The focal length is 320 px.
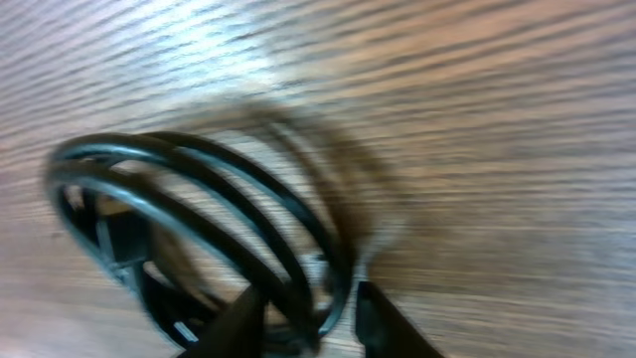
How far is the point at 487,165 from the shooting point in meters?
0.07

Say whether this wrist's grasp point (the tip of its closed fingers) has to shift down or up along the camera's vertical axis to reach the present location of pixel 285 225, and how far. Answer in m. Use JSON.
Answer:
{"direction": "up", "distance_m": 0.020}

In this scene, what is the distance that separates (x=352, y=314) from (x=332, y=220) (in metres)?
0.04

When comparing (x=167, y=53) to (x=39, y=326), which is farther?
(x=39, y=326)

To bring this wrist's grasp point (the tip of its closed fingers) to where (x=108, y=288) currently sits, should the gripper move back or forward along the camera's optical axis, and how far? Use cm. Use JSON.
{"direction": "forward", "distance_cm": 6.2}

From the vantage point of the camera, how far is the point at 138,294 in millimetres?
116

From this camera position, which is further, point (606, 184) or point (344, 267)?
point (344, 267)

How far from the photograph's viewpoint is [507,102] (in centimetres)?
6.7

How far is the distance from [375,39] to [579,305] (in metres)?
0.08

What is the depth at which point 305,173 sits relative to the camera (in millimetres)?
91

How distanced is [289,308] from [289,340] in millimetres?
47

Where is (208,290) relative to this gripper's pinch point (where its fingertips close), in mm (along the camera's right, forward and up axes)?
(-43, 35, -11)

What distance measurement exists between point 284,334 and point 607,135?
111 mm

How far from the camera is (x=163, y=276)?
130 millimetres

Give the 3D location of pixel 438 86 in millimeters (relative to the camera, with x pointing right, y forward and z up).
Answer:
(27, 70, 20)

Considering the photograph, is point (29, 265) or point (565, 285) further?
point (29, 265)

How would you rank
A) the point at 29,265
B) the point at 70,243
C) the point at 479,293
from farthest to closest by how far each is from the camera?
the point at 29,265
the point at 70,243
the point at 479,293

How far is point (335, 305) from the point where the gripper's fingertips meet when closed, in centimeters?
1.0

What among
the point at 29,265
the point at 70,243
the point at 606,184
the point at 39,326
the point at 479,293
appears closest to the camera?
the point at 606,184

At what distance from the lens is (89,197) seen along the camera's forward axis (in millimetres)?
103

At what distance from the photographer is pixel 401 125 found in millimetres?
76

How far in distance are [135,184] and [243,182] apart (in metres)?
0.04

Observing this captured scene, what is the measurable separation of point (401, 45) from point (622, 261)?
0.226ft

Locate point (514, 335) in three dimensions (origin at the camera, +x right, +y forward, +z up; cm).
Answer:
(5.6, 8.9, -4.4)

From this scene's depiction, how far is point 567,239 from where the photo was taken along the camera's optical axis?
7.4cm

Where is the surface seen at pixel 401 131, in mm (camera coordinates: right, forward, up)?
(21, 77, 11)

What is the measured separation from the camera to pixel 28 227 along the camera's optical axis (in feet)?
0.53
